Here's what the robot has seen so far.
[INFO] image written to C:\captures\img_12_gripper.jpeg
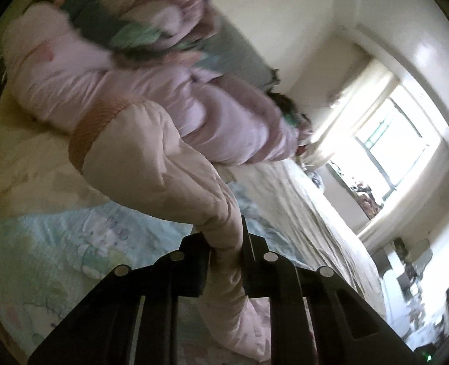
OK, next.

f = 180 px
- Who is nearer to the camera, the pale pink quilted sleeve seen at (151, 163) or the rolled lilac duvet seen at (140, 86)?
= pale pink quilted sleeve
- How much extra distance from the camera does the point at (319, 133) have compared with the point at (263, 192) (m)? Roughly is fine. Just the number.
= 1.52
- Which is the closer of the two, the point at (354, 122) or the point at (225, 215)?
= point at (225, 215)
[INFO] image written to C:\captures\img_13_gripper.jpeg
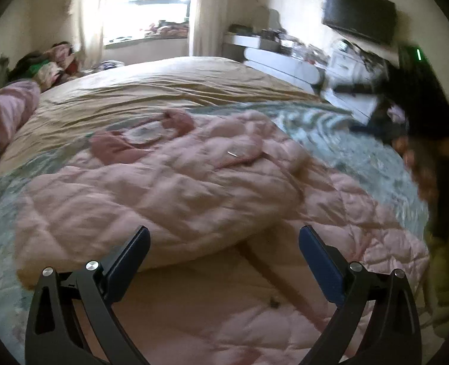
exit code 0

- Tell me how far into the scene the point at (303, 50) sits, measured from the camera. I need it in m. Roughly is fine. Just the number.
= 1.47
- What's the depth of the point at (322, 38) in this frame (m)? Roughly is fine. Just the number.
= 1.26
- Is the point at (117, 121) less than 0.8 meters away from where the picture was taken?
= yes
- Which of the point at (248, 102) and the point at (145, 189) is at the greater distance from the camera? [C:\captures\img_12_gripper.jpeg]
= point at (248, 102)
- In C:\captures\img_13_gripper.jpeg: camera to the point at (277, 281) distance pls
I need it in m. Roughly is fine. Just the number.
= 0.17
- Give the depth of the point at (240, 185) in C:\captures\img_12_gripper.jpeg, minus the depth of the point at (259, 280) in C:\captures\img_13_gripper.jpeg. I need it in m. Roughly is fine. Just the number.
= 0.46
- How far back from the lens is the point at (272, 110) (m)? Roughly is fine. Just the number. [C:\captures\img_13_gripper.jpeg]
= 0.54
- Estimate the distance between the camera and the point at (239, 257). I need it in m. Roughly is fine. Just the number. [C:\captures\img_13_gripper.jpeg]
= 0.19
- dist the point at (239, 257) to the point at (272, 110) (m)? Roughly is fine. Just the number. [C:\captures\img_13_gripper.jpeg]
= 0.48
